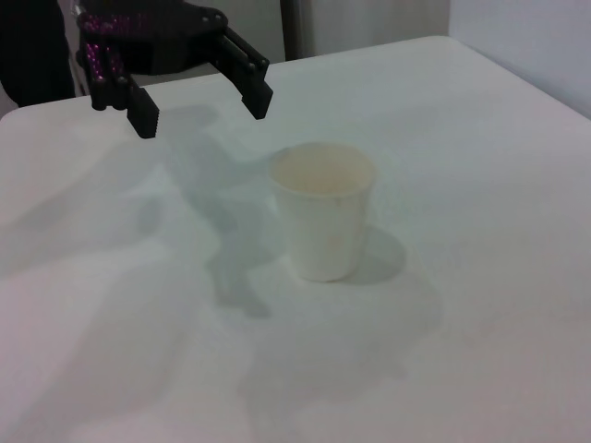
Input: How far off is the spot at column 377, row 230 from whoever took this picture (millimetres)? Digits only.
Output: 453
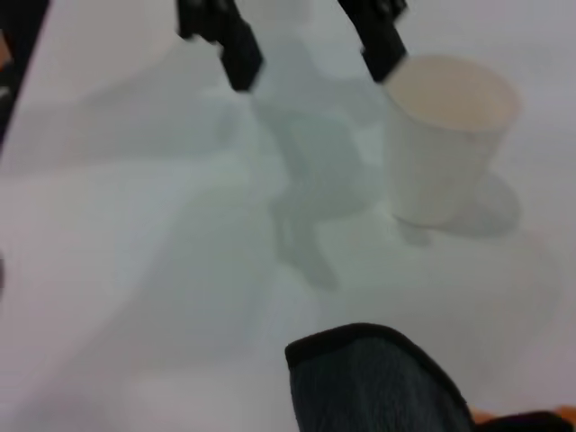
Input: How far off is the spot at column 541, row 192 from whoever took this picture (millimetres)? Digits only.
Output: 369
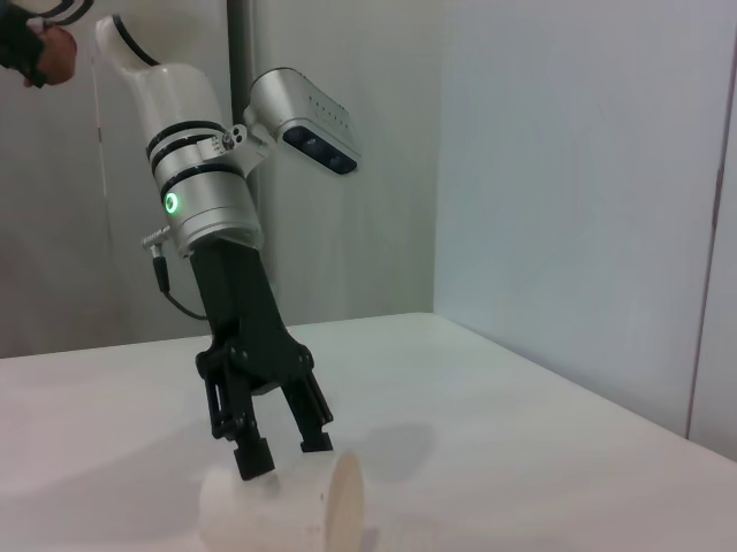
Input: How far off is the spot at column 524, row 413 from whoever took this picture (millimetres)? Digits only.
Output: 649
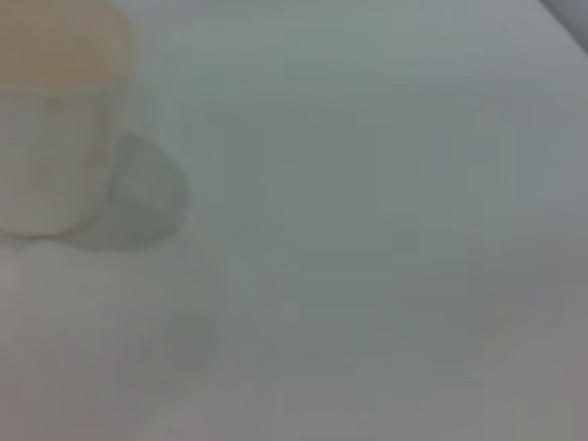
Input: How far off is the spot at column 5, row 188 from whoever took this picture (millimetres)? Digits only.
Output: 326
